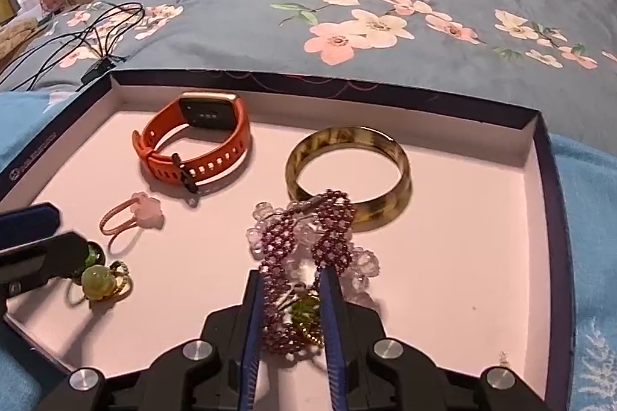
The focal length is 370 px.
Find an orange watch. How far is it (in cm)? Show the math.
Location: (195, 108)
Edges: (149, 172), (244, 103)
Size in the image = sqrt((244 - 149)^2 + (172 - 103)^2) = 117 px
Real size ≈ 6.5 cm
Depth = focal length * real size / size in the image = 370 * 6.5 / 117 = 20.6 cm
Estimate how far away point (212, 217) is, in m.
0.179
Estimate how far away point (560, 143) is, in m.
0.171
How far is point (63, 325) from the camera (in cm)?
14.3
